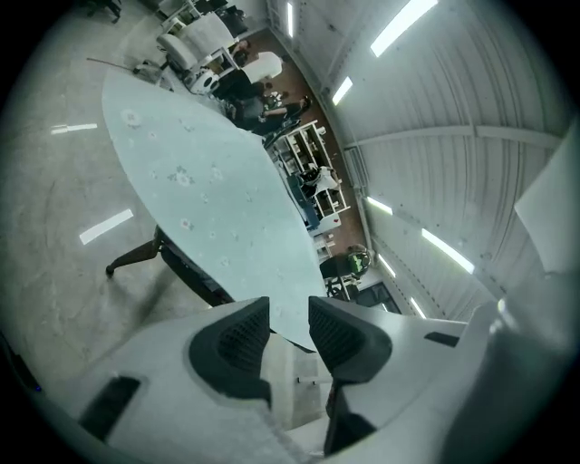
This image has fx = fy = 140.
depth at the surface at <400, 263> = 3.82 m
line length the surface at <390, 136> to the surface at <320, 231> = 3.72 m
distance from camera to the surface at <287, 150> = 3.79 m
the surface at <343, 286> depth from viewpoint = 2.85 m
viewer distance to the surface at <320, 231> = 5.09 m
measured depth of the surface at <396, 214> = 3.06 m
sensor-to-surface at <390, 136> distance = 1.93 m
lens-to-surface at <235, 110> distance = 2.19 m
